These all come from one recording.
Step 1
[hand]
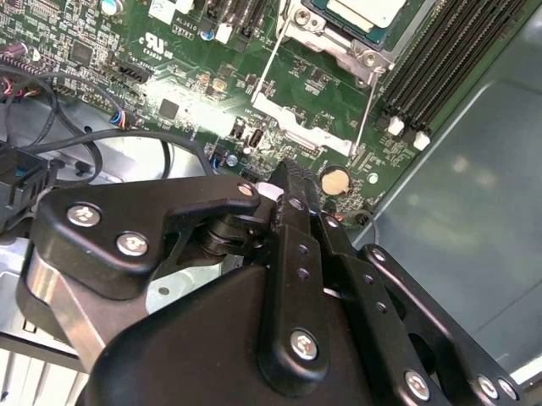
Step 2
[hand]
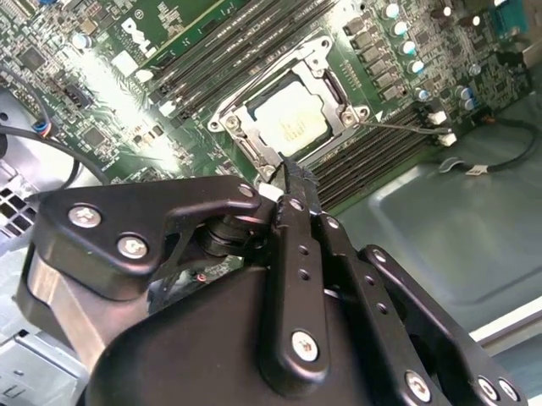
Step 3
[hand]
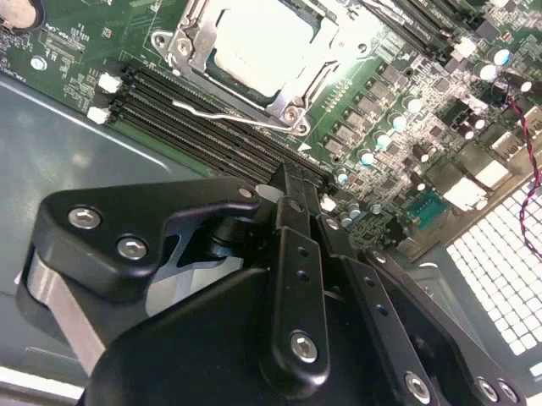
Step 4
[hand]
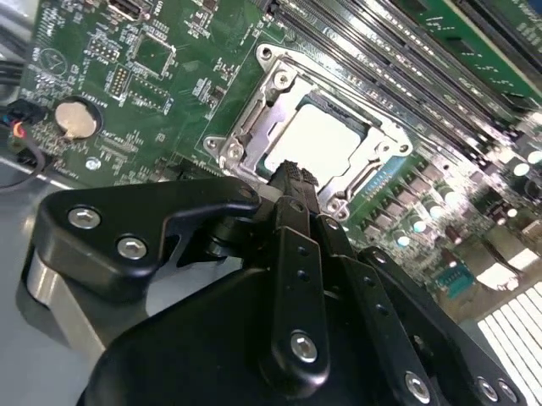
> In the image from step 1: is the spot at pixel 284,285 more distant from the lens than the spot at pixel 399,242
no
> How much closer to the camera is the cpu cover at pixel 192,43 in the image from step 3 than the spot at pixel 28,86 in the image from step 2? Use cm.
4.6 cm
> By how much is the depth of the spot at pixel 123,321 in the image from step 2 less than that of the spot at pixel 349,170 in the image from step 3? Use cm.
16.0 cm
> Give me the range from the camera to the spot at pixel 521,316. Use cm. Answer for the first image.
~12.1 cm
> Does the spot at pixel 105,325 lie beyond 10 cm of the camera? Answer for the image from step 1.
no
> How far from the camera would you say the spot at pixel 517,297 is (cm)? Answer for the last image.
~21.4 cm
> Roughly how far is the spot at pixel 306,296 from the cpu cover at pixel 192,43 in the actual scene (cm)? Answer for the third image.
~15.1 cm
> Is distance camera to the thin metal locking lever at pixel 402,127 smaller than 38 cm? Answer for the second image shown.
yes
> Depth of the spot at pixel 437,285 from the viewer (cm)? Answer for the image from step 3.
~19.9 cm
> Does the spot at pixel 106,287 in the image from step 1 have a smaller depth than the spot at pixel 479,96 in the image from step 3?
yes
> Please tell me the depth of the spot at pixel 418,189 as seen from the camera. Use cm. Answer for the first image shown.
~21.8 cm
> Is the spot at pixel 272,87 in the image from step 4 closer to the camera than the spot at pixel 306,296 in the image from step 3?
no
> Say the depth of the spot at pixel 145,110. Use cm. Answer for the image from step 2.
~23.3 cm
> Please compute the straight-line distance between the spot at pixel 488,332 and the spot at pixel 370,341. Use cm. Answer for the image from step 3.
~14.1 cm
